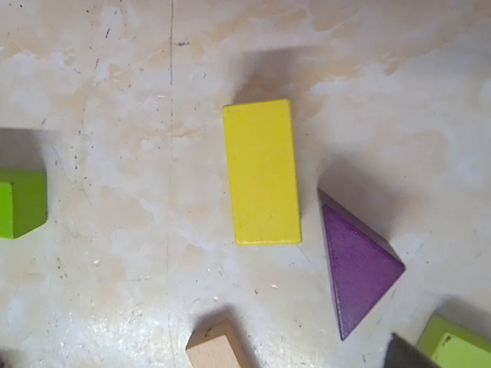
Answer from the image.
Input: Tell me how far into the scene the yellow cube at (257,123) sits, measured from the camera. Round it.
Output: 17 cm
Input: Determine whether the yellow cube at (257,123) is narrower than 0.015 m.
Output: No
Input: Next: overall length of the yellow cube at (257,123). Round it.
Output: 6 cm
